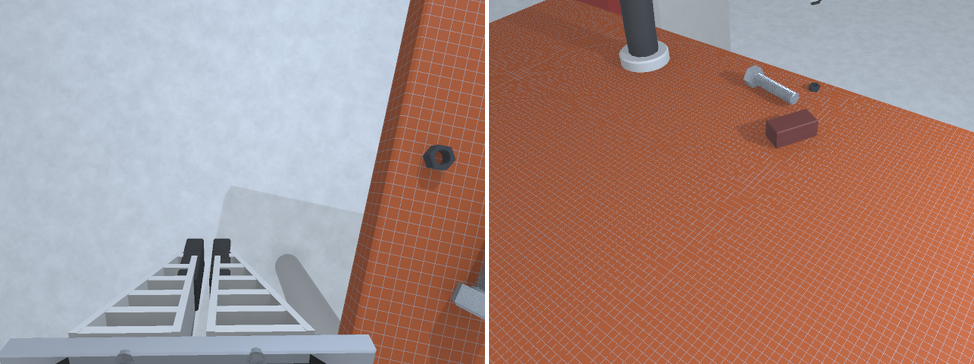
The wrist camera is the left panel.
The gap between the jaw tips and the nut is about 18 centimeters.
